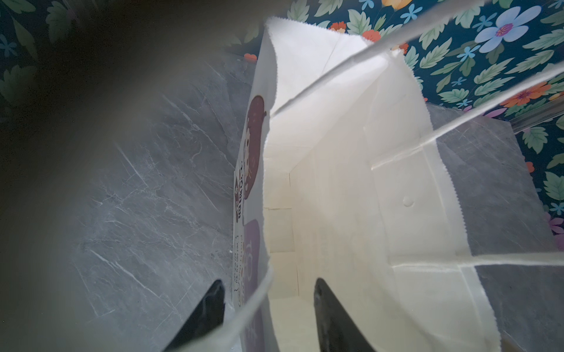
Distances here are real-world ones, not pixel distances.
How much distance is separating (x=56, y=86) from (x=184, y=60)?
0.233 metres

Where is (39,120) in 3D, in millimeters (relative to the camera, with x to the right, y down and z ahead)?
(-400, -95, 339)

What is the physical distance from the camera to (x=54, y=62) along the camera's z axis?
0.380 m

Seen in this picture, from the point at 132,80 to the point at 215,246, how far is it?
13.82 inches

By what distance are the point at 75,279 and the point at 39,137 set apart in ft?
0.769

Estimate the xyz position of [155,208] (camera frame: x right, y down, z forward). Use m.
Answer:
(-0.193, 0.047, 0.331)

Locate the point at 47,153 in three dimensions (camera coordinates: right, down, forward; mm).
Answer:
(-371, -39, 325)

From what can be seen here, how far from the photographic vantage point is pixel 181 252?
0.319m

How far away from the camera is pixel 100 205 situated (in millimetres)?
317

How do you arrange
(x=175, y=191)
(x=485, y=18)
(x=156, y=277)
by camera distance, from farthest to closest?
(x=485, y=18) > (x=175, y=191) > (x=156, y=277)

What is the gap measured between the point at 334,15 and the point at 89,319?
2.092ft

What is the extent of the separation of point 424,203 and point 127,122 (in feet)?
1.489

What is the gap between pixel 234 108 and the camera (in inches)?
16.57

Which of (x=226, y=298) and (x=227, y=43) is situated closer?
(x=226, y=298)

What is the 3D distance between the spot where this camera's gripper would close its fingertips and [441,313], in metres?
0.116

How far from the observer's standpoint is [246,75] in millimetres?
455

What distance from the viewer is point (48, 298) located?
0.270 meters

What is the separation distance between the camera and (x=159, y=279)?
302mm

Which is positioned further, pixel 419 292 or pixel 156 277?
pixel 156 277

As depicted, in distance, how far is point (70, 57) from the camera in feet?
1.277

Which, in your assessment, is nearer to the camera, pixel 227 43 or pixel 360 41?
pixel 360 41

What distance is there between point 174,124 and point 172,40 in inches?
8.18

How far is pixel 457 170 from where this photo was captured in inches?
19.62

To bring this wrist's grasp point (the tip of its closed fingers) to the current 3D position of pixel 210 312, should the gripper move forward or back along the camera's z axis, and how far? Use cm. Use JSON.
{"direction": "back", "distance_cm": 2.1}

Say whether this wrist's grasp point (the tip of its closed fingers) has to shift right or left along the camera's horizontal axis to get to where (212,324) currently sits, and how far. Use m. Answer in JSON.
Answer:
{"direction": "left", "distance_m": 0.021}

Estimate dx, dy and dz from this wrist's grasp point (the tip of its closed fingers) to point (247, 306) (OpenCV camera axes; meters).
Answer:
(-0.010, 0.008, 0.001)

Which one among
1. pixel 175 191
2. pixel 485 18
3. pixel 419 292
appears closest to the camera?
pixel 419 292
